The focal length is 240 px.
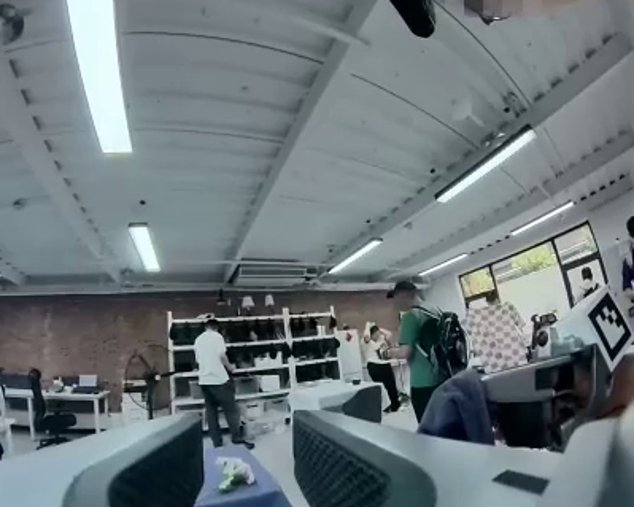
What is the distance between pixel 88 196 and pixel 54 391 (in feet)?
10.49

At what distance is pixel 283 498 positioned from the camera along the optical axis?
644 millimetres

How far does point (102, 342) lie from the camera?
277.7 centimetres

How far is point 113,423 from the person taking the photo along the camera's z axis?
2248 millimetres

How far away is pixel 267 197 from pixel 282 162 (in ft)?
1.46

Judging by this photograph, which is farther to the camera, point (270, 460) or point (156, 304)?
point (156, 304)

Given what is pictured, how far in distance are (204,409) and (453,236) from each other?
5302 mm

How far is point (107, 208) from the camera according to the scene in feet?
6.57

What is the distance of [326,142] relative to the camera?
2.17 m

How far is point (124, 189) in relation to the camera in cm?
188.3

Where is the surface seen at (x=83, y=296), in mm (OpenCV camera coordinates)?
(-4077, 619, 2903)

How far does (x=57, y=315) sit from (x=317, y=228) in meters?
4.73

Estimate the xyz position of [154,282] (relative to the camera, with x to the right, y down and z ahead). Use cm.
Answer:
(-292.9, 45.2, 368.6)

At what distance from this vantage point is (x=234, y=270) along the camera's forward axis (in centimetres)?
404.9

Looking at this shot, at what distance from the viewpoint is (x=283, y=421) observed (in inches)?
120.69

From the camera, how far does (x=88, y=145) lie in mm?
1314

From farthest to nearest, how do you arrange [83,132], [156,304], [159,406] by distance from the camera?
[156,304] > [159,406] > [83,132]

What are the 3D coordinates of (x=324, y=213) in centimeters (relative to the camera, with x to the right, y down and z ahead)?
(11.1, -52.5, 325.4)

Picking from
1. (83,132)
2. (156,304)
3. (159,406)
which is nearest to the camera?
(83,132)

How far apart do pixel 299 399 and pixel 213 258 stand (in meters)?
2.66

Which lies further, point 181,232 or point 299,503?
point 181,232

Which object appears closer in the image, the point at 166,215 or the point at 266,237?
the point at 166,215

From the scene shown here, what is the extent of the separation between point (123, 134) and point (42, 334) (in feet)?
13.91
